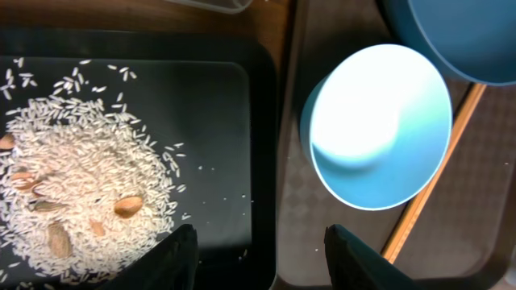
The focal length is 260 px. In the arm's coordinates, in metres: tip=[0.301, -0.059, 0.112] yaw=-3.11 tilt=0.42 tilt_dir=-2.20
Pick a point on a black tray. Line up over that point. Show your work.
Black tray: pixel (205, 105)
Going straight down, the gripper lands at: (218, 169)
Offset right in the picture ≈ -0.010 m
Offset up in the picture ≈ 0.050 m
Picture right, in the arm's axes = (cos(yaw), sin(yaw)) = (cos(-3.11), sin(-3.11)) = (-1.000, -0.032)
Picture up, in the arm's axes = (-sin(yaw), cos(yaw)) = (0.032, -1.000)
Move = offset right × picture right + offset up × picture up = -0.010 × (-1.000, -0.032) + 0.050 × (0.032, -1.000) = (0.012, -0.050) m
Goal = tip + move = (0.301, -0.059) + (0.012, -0.050) = (0.313, -0.109) m
Length of the move = √(0.012² + (-0.050)²) = 0.051 m
Lined up before the move (within 0.02 m)? 0.051 ≥ 0.02, so no
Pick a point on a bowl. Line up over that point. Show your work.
Bowl: pixel (375, 125)
Going straight down, the gripper lands at: (218, 169)
Offset right in the picture ≈ 0.139 m
Offset up in the picture ≈ 0.035 m
Picture right, in the arm's axes = (cos(yaw), sin(yaw)) = (cos(-3.11), sin(-3.11)) = (-1.000, -0.032)
Picture up, in the arm's axes = (-sin(yaw), cos(yaw)) = (0.032, -1.000)
Move = offset right × picture right + offset up × picture up = 0.139 × (-1.000, -0.032) + 0.035 × (0.032, -1.000) = (-0.138, -0.039) m
Goal = tip + move = (0.301, -0.059) + (-0.138, -0.039) = (0.163, -0.098) m
Length of the move = √((-0.138)² + (-0.039)²) = 0.143 m
Lined up before the move (within 0.02 m)? 0.143 ≥ 0.02, so no
